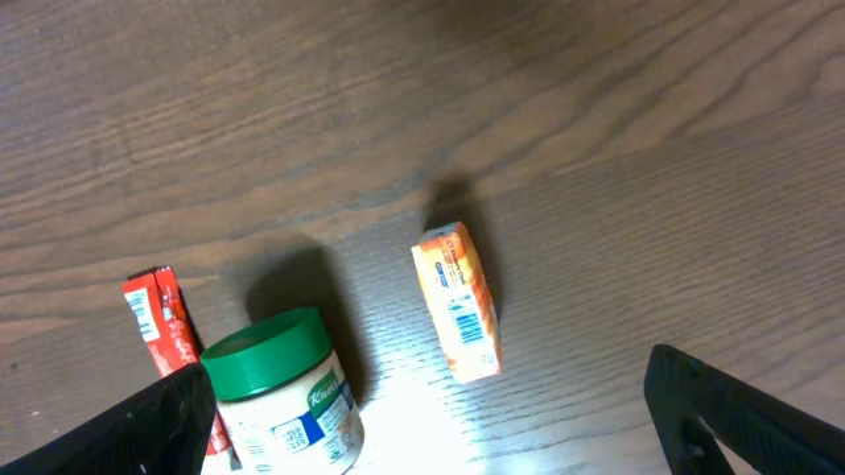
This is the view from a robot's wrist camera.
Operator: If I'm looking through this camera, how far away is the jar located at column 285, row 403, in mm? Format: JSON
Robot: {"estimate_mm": 209}
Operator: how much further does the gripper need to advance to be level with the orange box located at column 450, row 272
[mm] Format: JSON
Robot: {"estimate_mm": 108}
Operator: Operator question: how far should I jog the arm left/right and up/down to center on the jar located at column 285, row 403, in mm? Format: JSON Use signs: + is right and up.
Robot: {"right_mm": -65, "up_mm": -90}
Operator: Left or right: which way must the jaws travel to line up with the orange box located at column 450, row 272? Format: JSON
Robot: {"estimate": "right"}
